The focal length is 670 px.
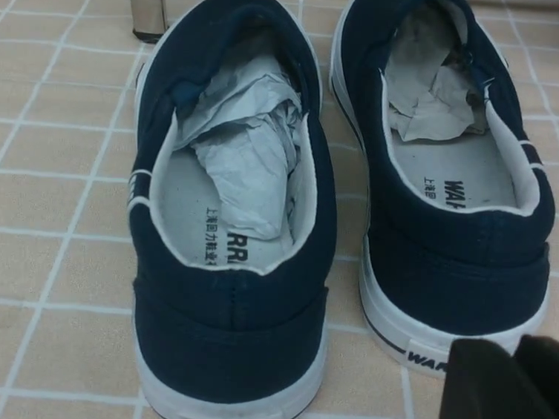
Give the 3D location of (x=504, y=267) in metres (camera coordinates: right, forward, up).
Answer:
(0.074, 0.226, -0.019)

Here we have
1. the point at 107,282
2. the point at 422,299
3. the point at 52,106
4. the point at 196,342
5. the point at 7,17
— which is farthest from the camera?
the point at 7,17

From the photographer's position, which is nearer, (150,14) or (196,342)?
(196,342)

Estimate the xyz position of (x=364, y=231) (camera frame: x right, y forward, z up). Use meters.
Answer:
(0.040, 0.318, -0.010)

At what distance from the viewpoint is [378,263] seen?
25.1 centimetres

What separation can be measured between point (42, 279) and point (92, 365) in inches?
2.04

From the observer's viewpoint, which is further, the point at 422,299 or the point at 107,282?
the point at 107,282

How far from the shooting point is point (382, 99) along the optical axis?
26.9 centimetres

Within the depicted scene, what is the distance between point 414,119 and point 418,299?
12.3 cm

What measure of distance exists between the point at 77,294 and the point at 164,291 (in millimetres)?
99

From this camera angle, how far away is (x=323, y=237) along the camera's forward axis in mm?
219

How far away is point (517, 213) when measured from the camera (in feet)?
0.718

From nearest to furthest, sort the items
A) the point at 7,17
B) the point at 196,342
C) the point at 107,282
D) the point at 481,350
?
the point at 481,350, the point at 196,342, the point at 107,282, the point at 7,17

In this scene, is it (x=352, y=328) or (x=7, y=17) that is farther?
(x=7, y=17)

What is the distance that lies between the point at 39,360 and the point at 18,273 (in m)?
0.049

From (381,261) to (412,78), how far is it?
12.4cm

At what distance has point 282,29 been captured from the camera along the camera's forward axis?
0.287 meters

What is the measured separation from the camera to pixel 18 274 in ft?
0.940

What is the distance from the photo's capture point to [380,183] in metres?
0.244

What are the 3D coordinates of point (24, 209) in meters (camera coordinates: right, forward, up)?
(-0.122, 0.317, 0.000)

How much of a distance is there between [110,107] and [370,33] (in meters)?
0.155

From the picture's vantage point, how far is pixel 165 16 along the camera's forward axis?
16.99 inches

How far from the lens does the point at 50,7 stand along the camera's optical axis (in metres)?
0.470
